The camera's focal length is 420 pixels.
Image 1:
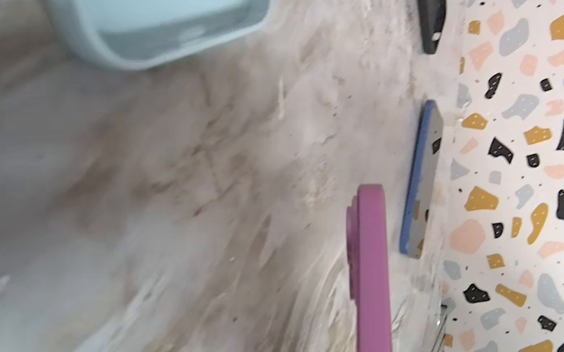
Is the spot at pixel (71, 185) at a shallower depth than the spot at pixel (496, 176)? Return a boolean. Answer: true
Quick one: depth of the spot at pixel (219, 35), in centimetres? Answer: 13.9
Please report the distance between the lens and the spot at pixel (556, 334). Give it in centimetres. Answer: 62.2
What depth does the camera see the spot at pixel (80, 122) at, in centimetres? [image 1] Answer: 11.4
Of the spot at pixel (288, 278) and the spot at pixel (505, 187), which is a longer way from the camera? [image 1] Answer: spot at pixel (505, 187)
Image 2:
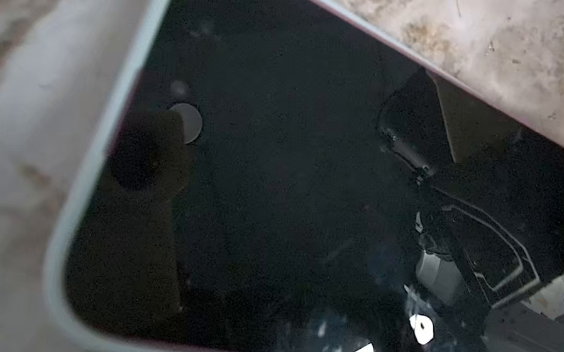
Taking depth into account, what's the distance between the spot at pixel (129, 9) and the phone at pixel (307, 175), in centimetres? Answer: 4.9
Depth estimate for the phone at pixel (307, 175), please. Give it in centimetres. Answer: 10.2
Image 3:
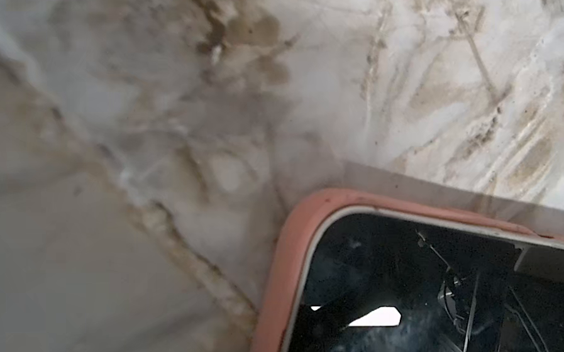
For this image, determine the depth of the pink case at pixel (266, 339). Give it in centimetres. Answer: 10.0
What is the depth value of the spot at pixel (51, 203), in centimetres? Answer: 8.8
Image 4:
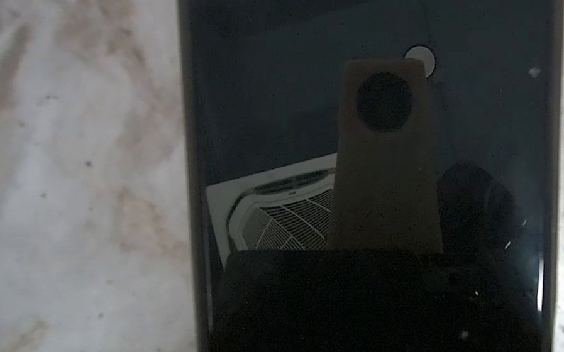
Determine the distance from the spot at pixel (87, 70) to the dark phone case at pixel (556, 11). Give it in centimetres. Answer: 10.1
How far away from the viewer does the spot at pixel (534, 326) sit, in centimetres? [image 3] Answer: 12.6
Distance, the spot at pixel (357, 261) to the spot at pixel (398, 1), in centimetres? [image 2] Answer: 6.8
